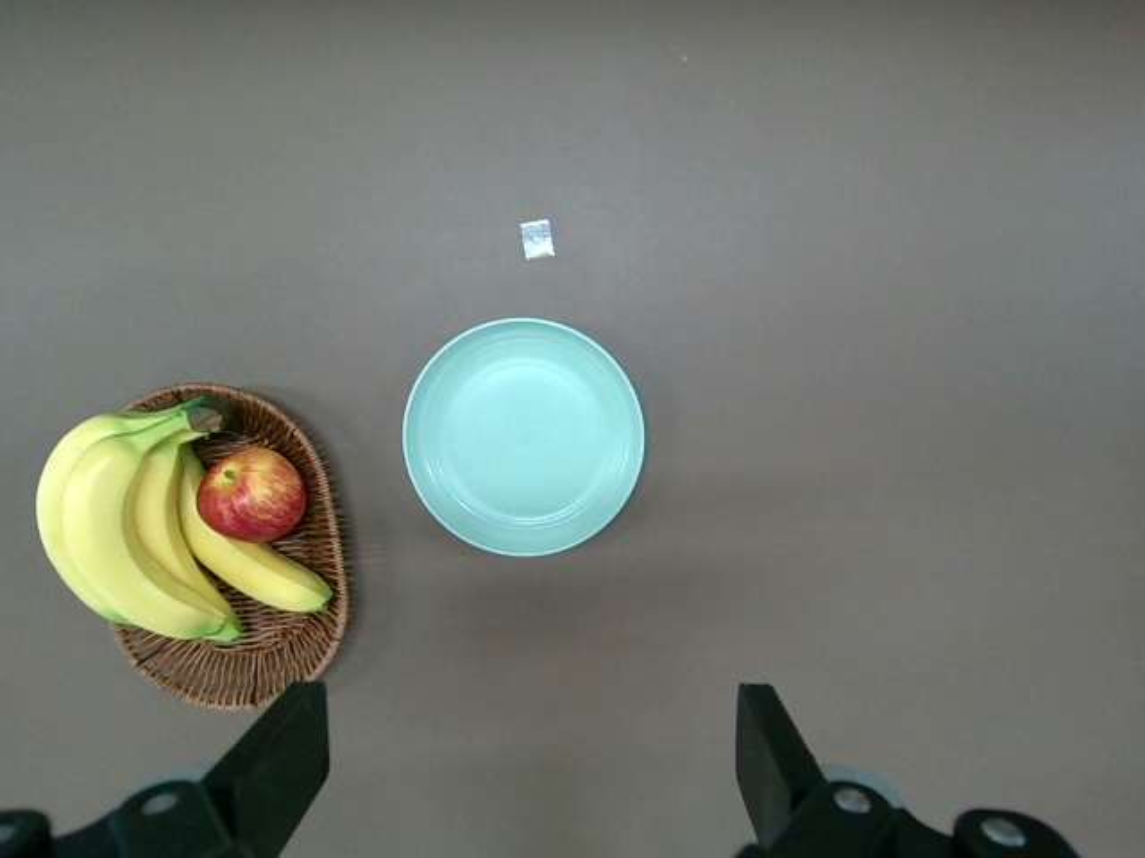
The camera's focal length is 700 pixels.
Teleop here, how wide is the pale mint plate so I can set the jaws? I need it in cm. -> approx. 19.9 cm
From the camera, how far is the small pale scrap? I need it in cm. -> approx. 57.4 cm
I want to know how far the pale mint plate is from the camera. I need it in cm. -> approx. 59.0 cm
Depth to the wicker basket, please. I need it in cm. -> approx. 60.7 cm
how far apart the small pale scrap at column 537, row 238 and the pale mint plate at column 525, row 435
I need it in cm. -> approx. 16.4 cm
